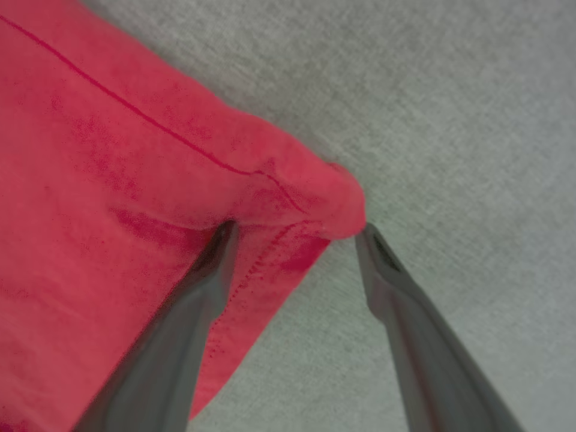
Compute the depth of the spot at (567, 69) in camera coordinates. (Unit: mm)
Around 100 mm.

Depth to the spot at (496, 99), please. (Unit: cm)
9.9 cm, roughly.

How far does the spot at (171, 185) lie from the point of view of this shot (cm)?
About 9.0 cm.

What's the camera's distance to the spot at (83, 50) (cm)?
It's about 7.5 cm away.

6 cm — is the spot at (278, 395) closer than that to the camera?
No

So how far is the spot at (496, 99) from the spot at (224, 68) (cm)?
9.2 cm or so.

